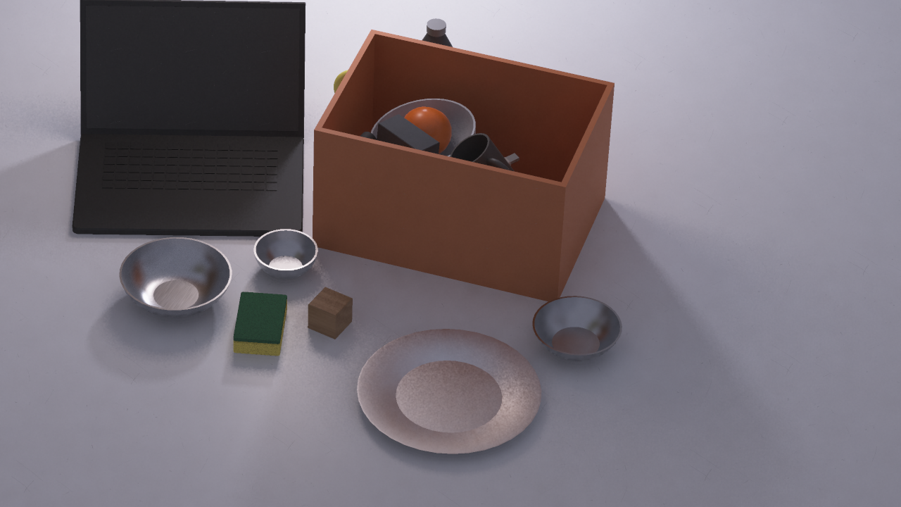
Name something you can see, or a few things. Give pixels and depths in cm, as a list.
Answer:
- plate [449, 391]: 493.8 cm
- bowl [576, 327]: 505.2 cm

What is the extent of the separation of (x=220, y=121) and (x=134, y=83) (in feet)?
0.475

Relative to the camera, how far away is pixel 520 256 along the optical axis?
5.063 m

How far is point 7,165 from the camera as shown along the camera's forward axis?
5.294 metres

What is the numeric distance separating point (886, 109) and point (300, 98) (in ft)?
3.048

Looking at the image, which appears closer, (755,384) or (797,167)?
(755,384)

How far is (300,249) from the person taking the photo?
5148 millimetres

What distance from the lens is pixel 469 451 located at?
482.8 centimetres

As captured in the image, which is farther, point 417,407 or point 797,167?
point 797,167

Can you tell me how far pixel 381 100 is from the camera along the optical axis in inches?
208.41

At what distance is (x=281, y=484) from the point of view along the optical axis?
4.787 metres

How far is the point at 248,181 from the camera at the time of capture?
526.7cm

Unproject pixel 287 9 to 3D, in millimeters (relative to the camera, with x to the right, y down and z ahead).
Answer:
(-248, -372, 5300)

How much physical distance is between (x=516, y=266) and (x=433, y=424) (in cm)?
31.6

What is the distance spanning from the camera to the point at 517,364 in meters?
4.973

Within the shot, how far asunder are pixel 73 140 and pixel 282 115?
0.324 metres

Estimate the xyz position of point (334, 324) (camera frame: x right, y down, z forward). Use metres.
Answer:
(-0.166, 0.103, 5.000)

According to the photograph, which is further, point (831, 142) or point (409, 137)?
point (831, 142)
